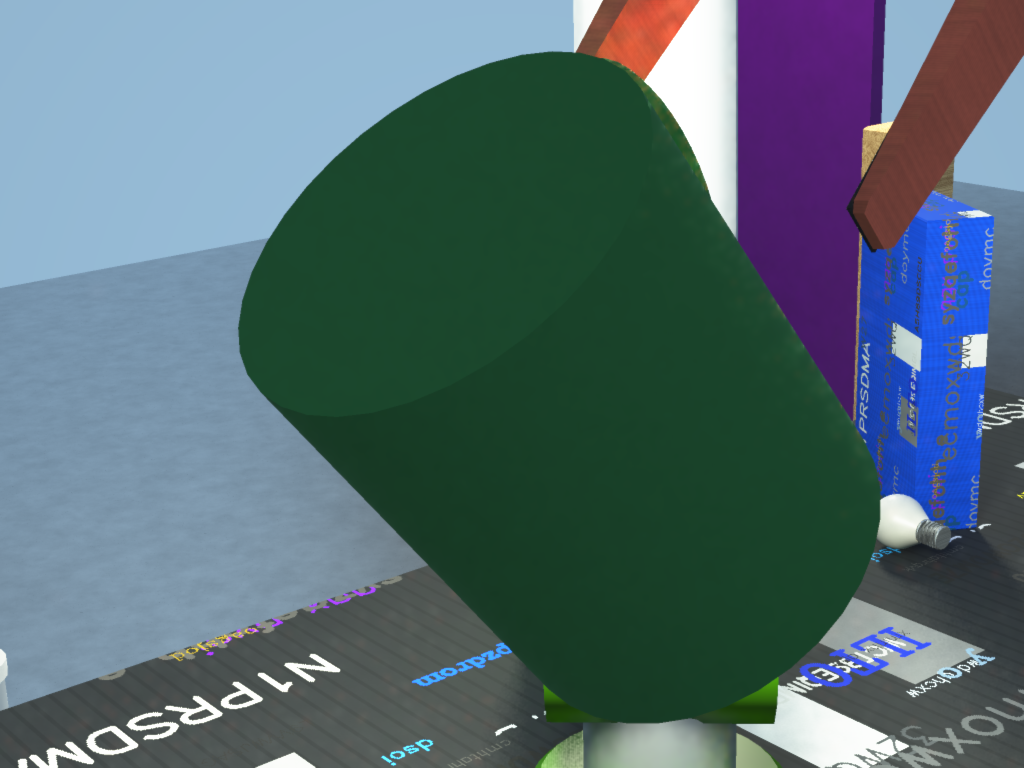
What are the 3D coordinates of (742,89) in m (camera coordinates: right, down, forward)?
(0.433, -0.554, 3.224)

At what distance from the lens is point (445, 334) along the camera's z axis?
0.237 metres

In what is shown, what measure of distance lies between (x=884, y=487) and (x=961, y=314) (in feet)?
0.410

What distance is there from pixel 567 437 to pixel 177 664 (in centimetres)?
65.3

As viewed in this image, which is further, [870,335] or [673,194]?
[870,335]

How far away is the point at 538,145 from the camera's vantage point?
0.255m

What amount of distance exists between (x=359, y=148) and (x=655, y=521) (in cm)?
8.0

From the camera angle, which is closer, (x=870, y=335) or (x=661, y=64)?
(x=661, y=64)

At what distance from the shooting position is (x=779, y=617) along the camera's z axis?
27.4 centimetres

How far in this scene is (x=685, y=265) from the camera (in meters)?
0.243

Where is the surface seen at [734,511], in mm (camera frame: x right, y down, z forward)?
(34, 19, 259)

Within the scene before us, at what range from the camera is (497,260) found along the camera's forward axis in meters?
0.242

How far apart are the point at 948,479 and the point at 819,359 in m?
2.265

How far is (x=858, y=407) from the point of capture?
3.441 feet

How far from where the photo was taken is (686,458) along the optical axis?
0.821 feet

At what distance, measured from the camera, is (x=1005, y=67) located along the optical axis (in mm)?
287

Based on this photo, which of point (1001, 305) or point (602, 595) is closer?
point (602, 595)
